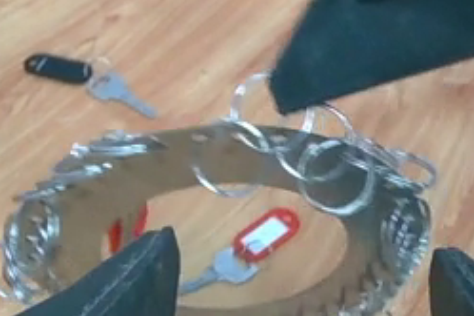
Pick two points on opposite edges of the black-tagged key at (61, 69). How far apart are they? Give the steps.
True size ≈ 4.6 cm
Endpoints: (26, 62), (91, 75)
Size in pixels = √((91 − 26)² + (75 − 62)²) = 66 px
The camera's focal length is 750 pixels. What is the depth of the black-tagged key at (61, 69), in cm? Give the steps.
Depth = focal length × true size / size in pixels = 750 × 4.6 / 66 = 52.3 cm
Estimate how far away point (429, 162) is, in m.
0.52
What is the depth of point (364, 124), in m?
0.53
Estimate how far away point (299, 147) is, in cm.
21.9
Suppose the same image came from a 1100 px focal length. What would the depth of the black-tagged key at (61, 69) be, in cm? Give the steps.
Depth = focal length × true size / size in pixels = 1100 × 4.6 / 66 = 76.7 cm
